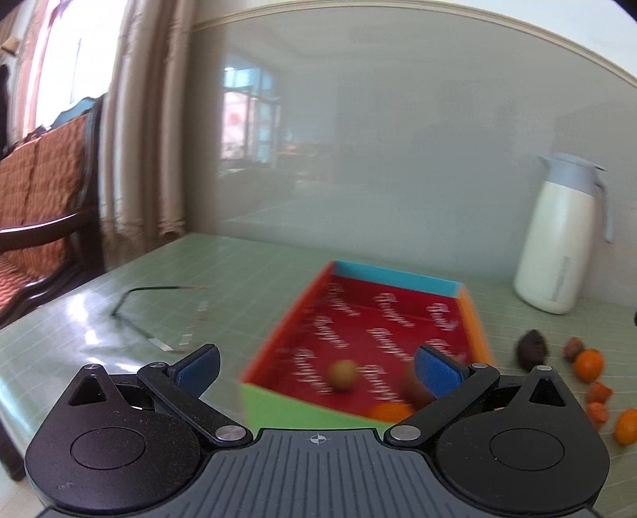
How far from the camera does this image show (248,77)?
52.5cm

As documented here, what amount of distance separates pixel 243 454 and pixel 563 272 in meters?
0.505

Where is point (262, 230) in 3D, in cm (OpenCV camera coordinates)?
(-12.2, -9.9, 63.7)

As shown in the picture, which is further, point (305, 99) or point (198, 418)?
point (305, 99)

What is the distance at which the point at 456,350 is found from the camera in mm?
293

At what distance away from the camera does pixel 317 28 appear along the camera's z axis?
0.449 m

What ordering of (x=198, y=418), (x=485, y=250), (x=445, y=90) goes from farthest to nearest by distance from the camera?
(x=485, y=250), (x=445, y=90), (x=198, y=418)

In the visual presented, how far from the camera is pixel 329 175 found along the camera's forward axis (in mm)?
555

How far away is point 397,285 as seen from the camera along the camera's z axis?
0.356m

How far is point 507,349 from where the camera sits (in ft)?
0.987

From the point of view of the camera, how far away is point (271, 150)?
569 mm

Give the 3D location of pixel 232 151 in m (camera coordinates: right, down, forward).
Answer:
(-0.188, -0.273, 0.595)

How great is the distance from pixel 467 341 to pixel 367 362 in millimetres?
102

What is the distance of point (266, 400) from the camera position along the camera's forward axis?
158mm

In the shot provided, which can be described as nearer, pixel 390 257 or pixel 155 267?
pixel 155 267

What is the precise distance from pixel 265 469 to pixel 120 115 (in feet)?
2.283

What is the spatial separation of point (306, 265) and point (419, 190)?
0.251 meters
